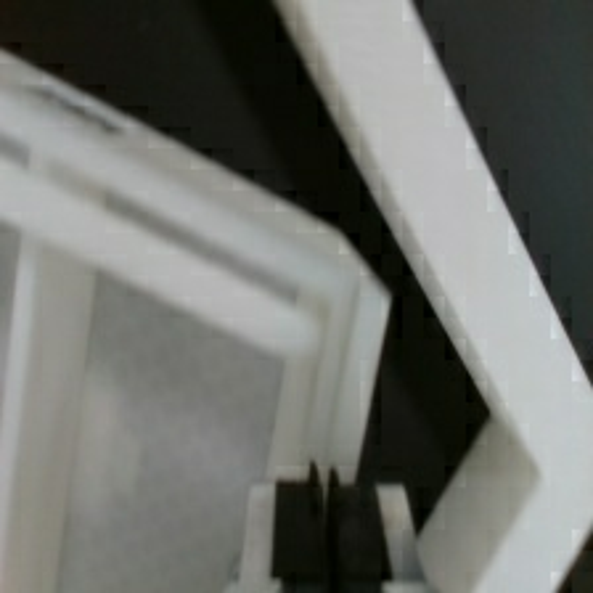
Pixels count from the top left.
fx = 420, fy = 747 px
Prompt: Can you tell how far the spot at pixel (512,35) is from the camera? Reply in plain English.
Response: 5.5 inches, roughly.

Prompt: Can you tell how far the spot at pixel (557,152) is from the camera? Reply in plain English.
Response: 5.7 inches, roughly.

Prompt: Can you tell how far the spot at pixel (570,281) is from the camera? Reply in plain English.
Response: 5.9 inches, roughly.

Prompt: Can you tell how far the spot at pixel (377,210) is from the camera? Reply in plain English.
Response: 5.5 inches, roughly.

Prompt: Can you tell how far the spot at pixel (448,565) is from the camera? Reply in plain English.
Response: 5.5 inches, roughly.

